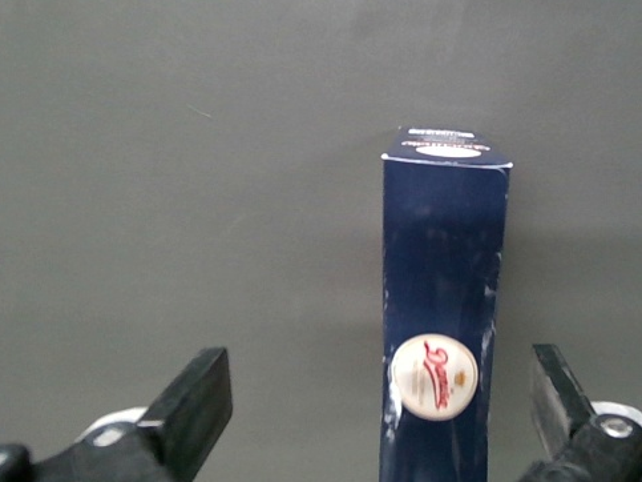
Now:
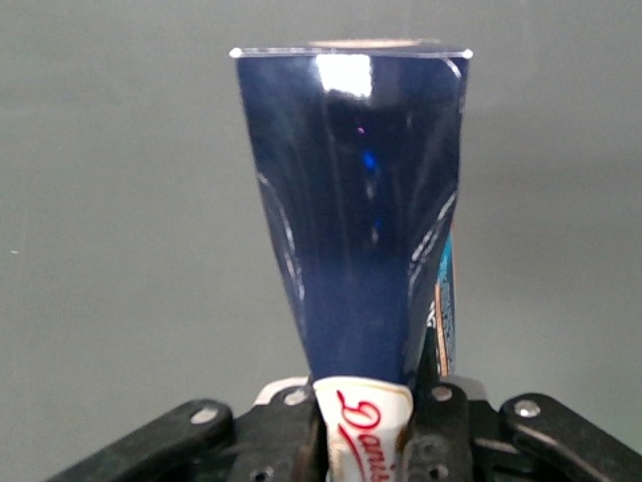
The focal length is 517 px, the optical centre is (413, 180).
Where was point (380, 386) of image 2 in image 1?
moved
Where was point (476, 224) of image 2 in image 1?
[592, 245]
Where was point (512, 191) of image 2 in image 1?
out of view
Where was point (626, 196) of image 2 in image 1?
out of view
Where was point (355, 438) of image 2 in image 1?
moved
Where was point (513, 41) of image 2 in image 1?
out of view
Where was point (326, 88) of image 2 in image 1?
moved
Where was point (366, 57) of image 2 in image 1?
moved
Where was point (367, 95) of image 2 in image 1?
moved
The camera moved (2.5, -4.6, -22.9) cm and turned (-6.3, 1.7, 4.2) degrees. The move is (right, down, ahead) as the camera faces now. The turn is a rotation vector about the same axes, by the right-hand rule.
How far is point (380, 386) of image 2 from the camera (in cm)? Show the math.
Match in image 1: it moved, so can't triangulate
Depth ≈ 8.5 cm
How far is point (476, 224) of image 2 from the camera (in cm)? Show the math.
Match in image 1: (592, 245)
Lens distortion: small
With the camera's turn undone = (592, 245) rotated by (6.3, -1.7, -4.2) degrees = (576, 175)
Shift in x = 576 − 476 = 100 px
Pixels from centre = 576 − 413 = 163 px
Depth = (focal length × move right − pixels from centre × move ahead) / shift = (517 × 2.5 − 163 × (-22.9)) / 100 = (1292.5 − (-3732.7)) / 100 = 5025.2 / 100 = 50.3 cm
